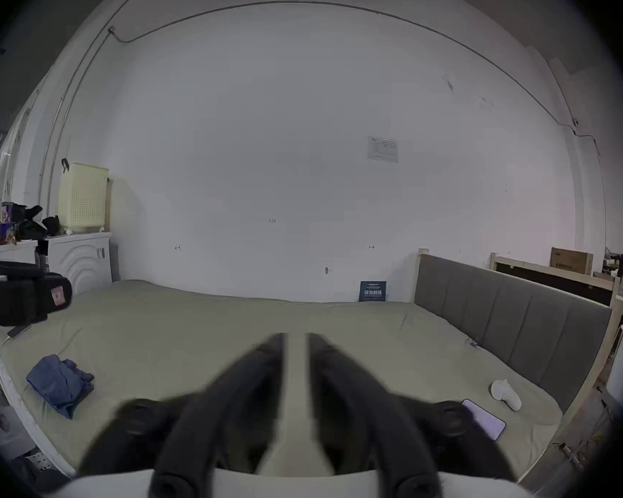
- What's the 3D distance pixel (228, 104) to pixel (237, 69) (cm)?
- approx 34.7 centimeters
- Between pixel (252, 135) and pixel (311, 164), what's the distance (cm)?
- Straight line: 42.6 centimeters.
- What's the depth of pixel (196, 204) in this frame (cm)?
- Close to 115.0 centimeters.
